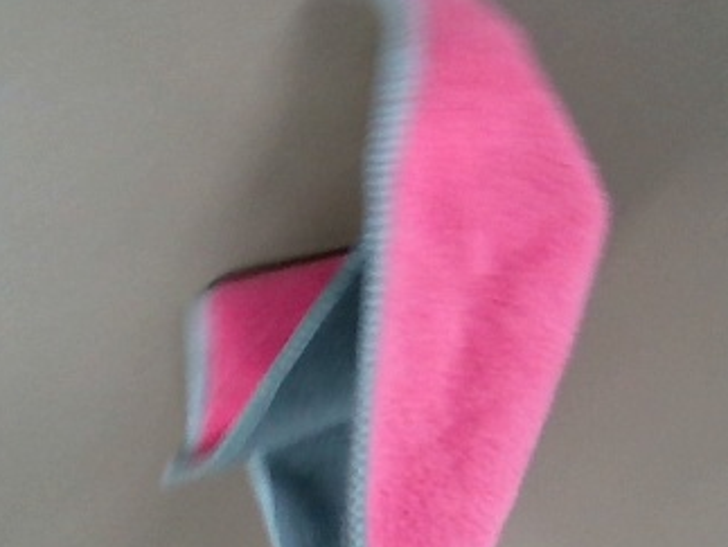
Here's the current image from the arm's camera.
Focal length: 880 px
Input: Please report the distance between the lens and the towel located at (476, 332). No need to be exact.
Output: Estimated at 197 millimetres.
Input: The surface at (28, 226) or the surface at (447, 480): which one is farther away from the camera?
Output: The surface at (28, 226) is deeper.
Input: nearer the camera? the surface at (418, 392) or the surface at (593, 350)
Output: Looks like the surface at (418, 392).
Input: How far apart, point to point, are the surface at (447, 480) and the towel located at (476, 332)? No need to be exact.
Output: About 38 millimetres.
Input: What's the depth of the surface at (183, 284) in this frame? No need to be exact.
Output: Close to 296 millimetres.
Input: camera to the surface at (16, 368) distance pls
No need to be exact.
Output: 295 millimetres, roughly.
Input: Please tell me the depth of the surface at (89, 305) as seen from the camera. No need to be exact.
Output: 293 millimetres from the camera.
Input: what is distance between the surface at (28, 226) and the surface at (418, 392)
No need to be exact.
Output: 158 millimetres
